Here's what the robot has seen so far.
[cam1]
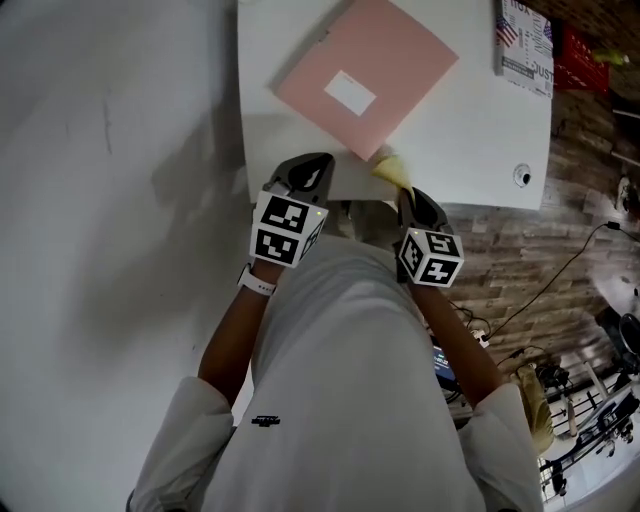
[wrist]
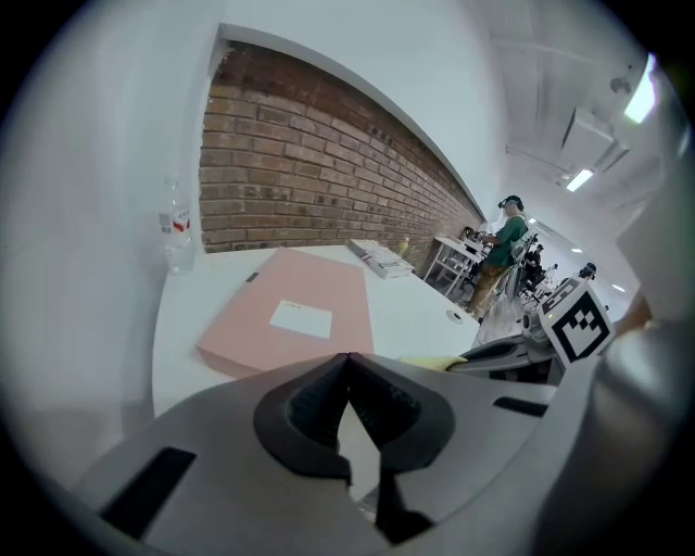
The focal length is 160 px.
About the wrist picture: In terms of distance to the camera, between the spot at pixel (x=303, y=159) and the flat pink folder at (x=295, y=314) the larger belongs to the spot at pixel (x=303, y=159).
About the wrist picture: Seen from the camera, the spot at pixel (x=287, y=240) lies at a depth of 0.755 meters.
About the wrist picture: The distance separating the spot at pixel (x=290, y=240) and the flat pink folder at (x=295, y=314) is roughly 0.598 meters.
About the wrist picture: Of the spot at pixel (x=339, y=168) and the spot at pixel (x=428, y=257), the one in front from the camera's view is the spot at pixel (x=339, y=168).
